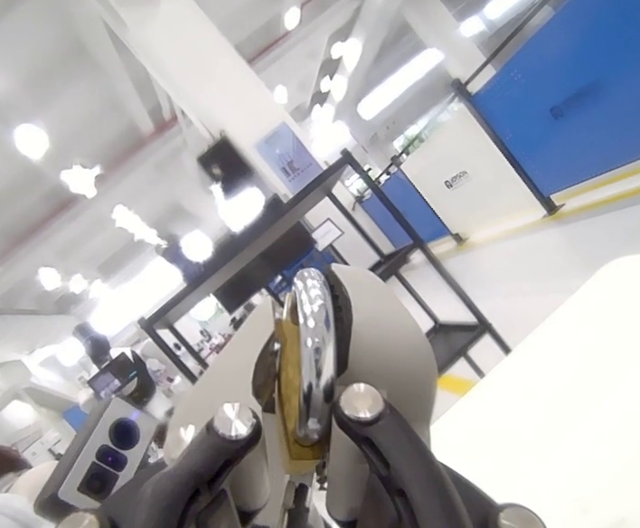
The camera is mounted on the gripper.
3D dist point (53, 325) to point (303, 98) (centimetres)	445
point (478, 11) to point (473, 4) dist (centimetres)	14
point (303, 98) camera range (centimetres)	599
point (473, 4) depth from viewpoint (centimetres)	531
